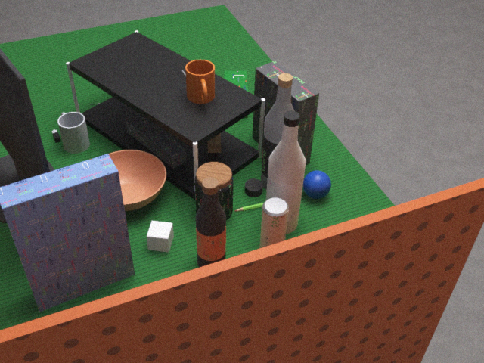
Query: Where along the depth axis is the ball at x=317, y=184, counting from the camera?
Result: 1.4 metres
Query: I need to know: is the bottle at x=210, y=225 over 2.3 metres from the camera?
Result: no
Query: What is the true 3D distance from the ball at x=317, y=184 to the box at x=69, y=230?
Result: 0.6 metres
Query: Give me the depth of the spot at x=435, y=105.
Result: 2.8 metres
